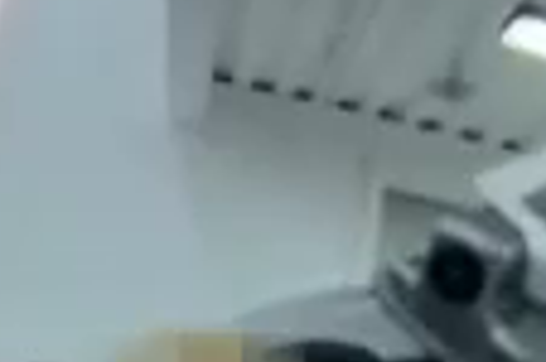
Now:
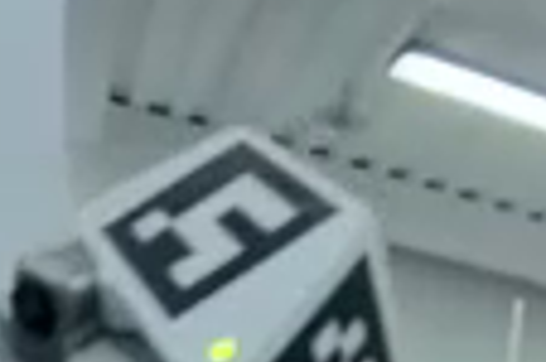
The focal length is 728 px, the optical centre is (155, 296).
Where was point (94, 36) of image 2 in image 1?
[195, 14]
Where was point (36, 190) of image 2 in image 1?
[143, 171]
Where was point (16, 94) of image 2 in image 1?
[120, 76]
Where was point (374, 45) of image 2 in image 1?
[484, 12]
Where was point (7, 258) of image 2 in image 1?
[115, 239]
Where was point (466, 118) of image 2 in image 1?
out of view
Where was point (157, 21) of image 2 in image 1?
out of view
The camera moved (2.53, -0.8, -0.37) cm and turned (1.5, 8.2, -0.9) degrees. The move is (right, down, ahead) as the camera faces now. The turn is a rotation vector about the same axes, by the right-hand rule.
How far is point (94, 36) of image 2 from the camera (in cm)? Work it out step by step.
Same point in image 1: (195, 14)
Lens distortion: too large to triangulate
Depth by eye ~ 308.3 cm
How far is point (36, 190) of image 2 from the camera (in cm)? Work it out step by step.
Same point in image 1: (143, 171)
Lens distortion: small
Corrected for the turn = (143, 171) rotated by (-1.5, -8.2, 0.9) degrees = (40, 188)
Disparity in x = 40 - 36 = 4 px, too small to triangulate
Depth by eye ~ 408.6 cm
